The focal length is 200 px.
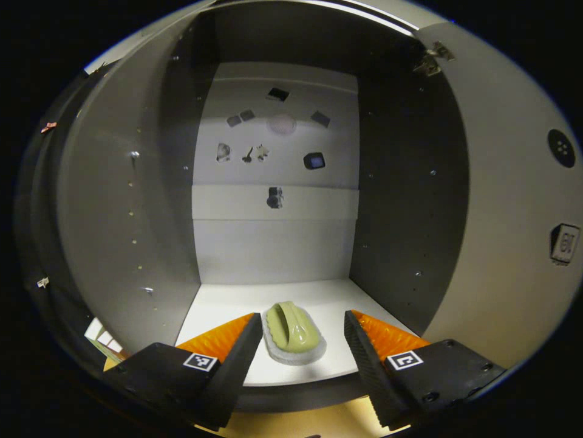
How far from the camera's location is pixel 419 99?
19.4 cm

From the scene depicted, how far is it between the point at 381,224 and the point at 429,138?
7.76 inches

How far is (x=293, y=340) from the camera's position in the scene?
0.194 m

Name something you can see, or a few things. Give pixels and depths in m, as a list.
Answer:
- white cabinet floor (229, 304): 0.324 m
- open cabinet (411, 201): 0.255 m
- pale green scrubbing brush (291, 331): 0.206 m

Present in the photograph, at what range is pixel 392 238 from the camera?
30.0cm

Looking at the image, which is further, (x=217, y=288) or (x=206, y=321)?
(x=217, y=288)

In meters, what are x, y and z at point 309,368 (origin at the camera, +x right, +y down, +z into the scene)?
(0.019, 0.213, 0.174)

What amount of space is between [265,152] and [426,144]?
0.966 ft

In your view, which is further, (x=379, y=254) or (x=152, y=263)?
(x=379, y=254)

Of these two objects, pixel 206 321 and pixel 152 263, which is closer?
pixel 152 263

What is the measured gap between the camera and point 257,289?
39.4 cm

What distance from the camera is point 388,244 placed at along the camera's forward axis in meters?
0.311

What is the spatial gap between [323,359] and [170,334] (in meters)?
0.213

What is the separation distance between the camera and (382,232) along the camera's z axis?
331 millimetres

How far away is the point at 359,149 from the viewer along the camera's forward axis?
400mm

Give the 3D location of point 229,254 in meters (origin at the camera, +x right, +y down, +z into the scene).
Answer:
(-0.132, 0.085, 0.390)

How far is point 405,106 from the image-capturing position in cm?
23.2

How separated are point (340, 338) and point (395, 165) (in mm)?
331
